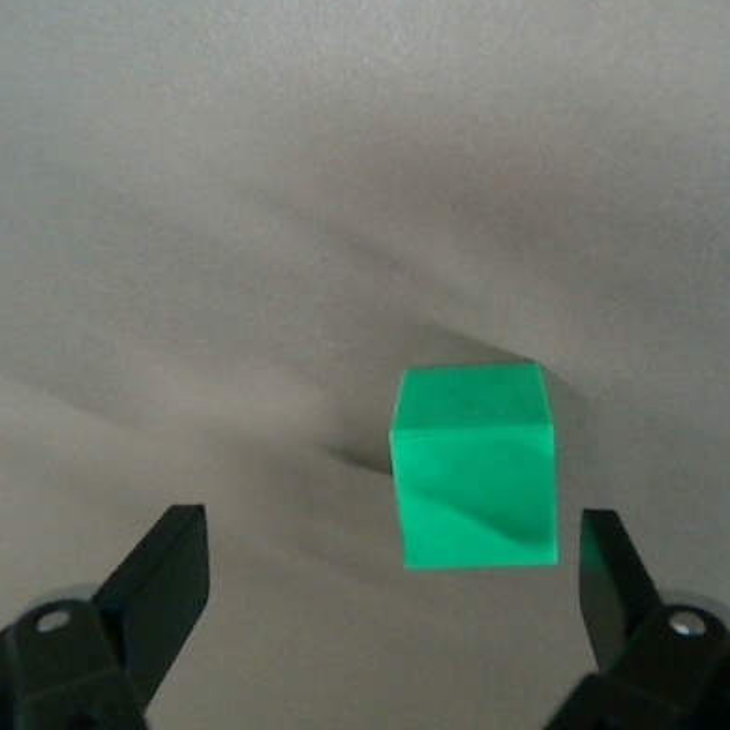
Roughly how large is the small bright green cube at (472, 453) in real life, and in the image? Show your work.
Actual size ≈ 4.7 cm
Opposite edges: (469, 366), (476, 565)
Size in pixels = √((476 - 469)² + (565 - 366)²) = 199 px
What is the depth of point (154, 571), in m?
0.126
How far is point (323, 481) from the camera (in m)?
0.200
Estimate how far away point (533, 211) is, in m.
0.173
